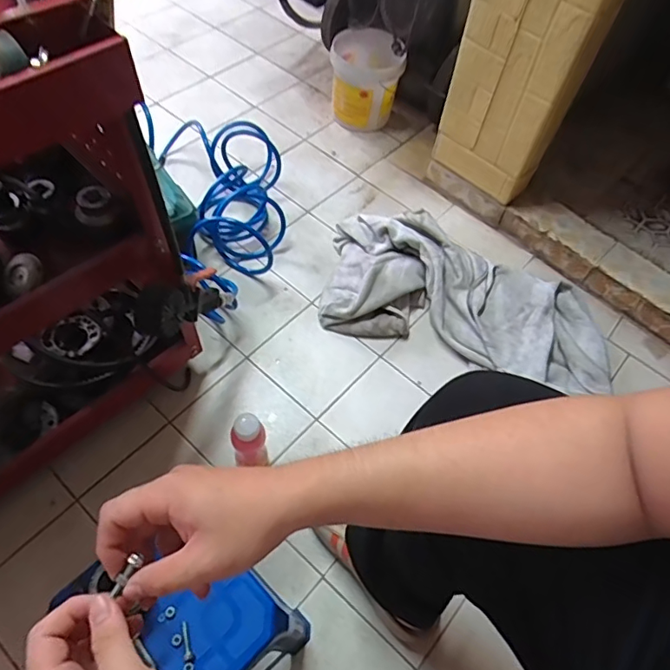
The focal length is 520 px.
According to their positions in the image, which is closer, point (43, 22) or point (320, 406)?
point (43, 22)

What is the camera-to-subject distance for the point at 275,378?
1.078 metres

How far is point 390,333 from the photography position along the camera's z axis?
1143 mm

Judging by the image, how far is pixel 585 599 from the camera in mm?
394

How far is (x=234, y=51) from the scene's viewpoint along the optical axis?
1727 mm

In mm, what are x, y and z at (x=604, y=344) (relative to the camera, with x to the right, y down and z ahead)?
(611, 21, 1173)

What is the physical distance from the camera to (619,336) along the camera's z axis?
4.033ft

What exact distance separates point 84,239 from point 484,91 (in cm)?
91.6

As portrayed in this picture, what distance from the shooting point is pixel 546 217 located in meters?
1.322

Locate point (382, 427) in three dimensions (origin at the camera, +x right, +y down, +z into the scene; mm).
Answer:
(96, 187, 1048)

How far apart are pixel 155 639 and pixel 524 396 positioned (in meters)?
0.494

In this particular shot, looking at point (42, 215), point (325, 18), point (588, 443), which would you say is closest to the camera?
point (588, 443)

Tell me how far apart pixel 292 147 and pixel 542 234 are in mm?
725

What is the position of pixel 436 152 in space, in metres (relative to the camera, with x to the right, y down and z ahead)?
(0.271, -0.490, 1.387)

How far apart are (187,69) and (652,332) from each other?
1542 mm

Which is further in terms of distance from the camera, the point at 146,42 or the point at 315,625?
the point at 146,42

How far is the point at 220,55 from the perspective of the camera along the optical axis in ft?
5.541

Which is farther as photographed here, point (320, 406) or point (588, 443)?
point (320, 406)

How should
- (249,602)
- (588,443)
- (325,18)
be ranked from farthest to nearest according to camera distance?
(325,18)
(249,602)
(588,443)

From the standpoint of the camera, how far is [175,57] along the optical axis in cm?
170.0

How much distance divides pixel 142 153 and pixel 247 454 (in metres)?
0.496

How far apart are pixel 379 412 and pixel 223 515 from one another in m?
0.739

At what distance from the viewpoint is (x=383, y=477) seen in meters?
0.356
